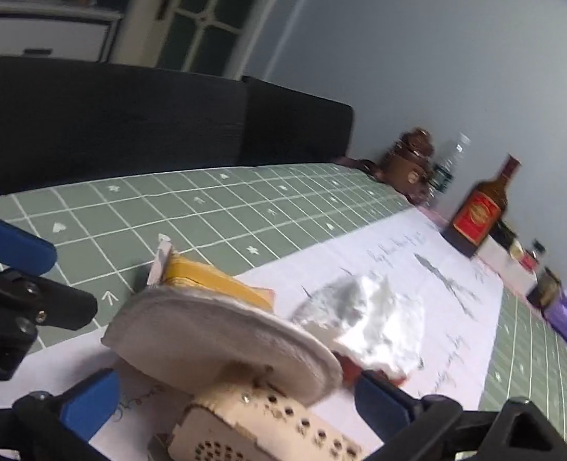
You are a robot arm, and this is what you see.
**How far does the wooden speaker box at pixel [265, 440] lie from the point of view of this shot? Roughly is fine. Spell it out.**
seventeen centimetres

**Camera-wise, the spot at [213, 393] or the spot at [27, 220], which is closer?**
the spot at [213, 393]

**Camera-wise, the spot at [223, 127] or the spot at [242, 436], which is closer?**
the spot at [242, 436]

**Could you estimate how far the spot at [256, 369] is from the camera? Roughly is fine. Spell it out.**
nineteen centimetres

